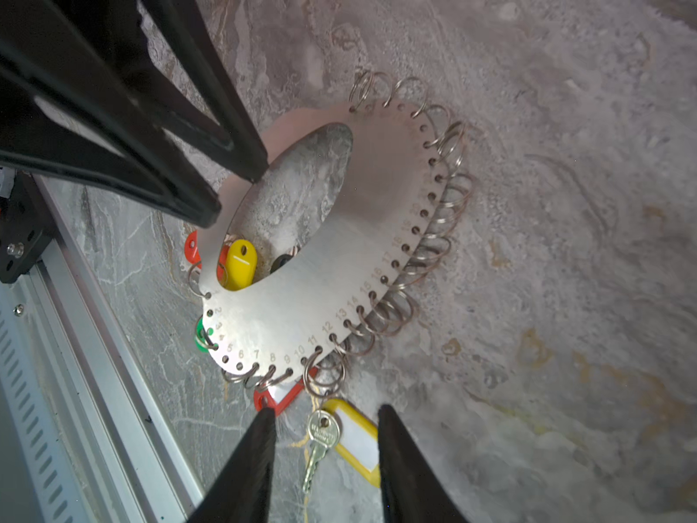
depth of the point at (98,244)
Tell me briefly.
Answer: Looks like 22.7 cm.
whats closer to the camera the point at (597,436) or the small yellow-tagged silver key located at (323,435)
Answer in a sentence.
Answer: I'd say the point at (597,436).
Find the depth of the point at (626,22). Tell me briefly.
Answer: 15.0 cm from the camera.
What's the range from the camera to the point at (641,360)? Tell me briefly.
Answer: Roughly 13.3 cm.
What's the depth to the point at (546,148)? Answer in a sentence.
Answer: That's 15.2 cm.
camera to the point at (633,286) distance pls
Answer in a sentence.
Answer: Its depth is about 13.7 cm.
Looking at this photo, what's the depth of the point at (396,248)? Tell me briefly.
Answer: 16.3 cm from the camera.
